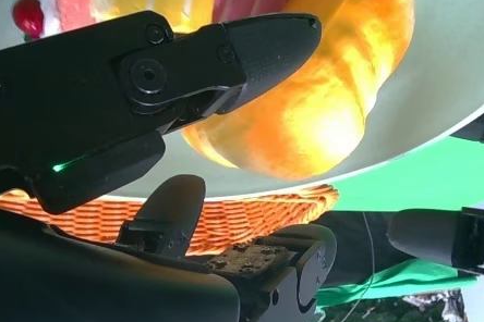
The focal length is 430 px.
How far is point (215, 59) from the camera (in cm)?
8.6
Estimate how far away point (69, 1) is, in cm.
15.3
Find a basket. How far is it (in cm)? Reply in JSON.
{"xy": [228, 223], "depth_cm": 42.8}
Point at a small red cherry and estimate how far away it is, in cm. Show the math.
Position in the image: (27, 14)
Edge pixels: (13, 17), (43, 17)
Apparent size = 43 - 13 = 30 px
Real size ≈ 1.1 cm
Distance from the camera = focal length · real size / apparent size = 430 · 1.1 / 30 = 15.8 cm
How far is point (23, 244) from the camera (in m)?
0.053
